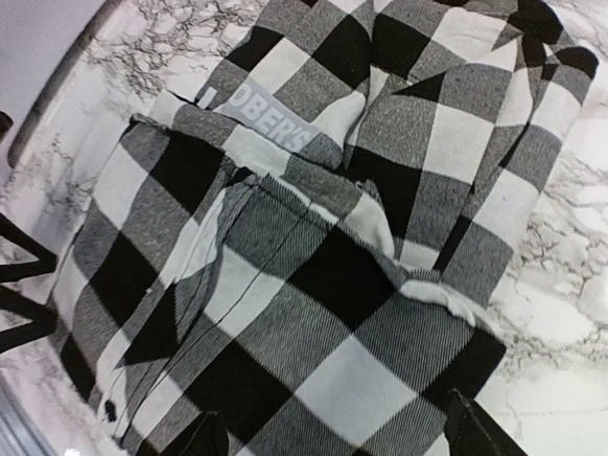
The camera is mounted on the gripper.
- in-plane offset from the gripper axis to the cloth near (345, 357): right by 0.8cm; down by 2.2cm
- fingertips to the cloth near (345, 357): 5.9cm
